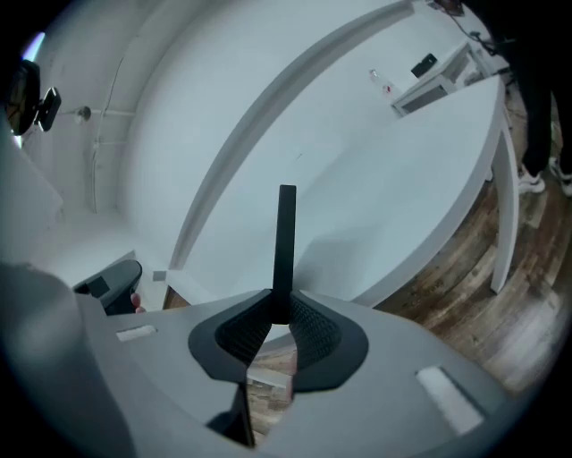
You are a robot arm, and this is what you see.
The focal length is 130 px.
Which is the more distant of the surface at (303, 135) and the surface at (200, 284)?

the surface at (200, 284)

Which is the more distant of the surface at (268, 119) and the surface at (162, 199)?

the surface at (162, 199)

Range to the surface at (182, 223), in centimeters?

117.6 centimetres

